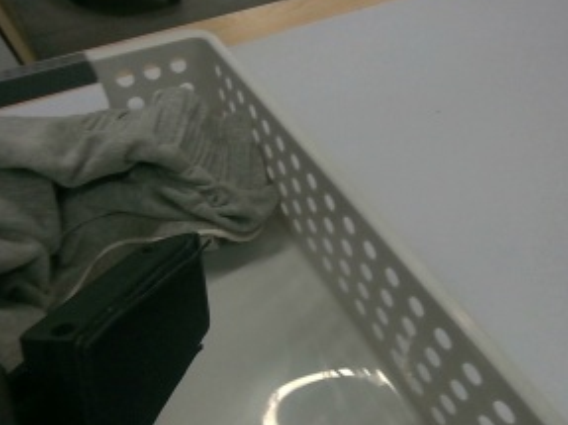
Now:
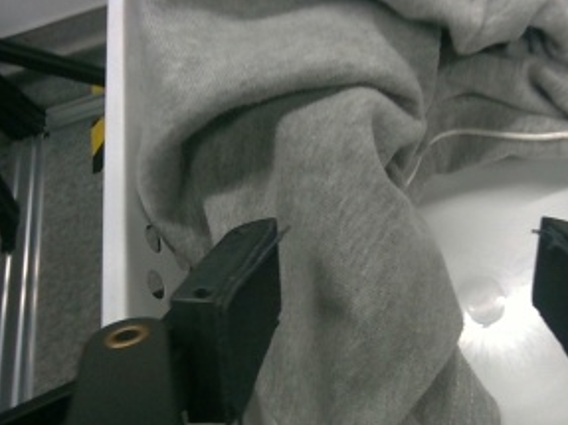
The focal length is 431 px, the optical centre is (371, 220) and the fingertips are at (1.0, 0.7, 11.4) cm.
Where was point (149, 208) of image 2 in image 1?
out of view
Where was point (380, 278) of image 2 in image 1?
out of view
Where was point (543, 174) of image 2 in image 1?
[212, 263]
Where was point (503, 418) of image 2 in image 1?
out of view
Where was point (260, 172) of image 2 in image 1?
out of view
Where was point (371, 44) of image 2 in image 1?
out of view
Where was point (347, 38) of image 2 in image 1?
out of view
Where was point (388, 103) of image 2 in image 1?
out of view
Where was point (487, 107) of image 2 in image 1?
[136, 220]
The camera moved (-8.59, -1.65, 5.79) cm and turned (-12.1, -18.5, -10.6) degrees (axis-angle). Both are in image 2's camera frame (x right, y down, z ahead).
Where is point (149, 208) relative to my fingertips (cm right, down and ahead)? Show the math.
Match in image 1: out of view, so can't triangulate
Depth: about 12.5 cm
Right of the camera = (x - centre x) * depth / focal length = (149 - 371) * 12.5 / 431 = -6.4 cm
Down from the camera = (y - centre y) * depth / focal length = (208 - 220) * 12.5 / 431 = -0.3 cm
From the fingertips = (right, down, depth) - fingertips = (-6.4, -0.3, 12.5) - (1.0, 0.7, 11.4) = (-7.4, -1.0, 1.1) cm
Is that point where the fingertips would close? no
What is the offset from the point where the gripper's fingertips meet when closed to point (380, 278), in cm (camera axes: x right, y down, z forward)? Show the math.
Match in image 1: out of view, so can't triangulate
Depth: about 11.1 cm
Right of the camera = (x - centre x) * depth / focal length = (380 - 371) * 11.1 / 431 = 0.2 cm
Down from the camera = (y - centre y) * depth / focal length = (278 - 220) * 11.1 / 431 = 1.5 cm
From the fingertips = (right, down, depth) - fingertips = (0.2, 1.5, 11.1) - (1.0, 0.7, 11.4) = (-0.8, 0.8, -0.3) cm
Is that point where the fingertips would close? yes
